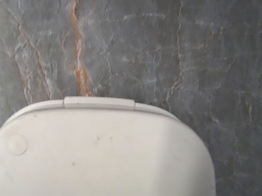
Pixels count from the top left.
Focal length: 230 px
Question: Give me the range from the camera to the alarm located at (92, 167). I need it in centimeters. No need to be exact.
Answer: approximately 7 centimetres

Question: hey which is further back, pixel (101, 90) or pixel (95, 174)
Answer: pixel (101, 90)

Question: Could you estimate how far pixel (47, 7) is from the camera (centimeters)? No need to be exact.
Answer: approximately 11 centimetres

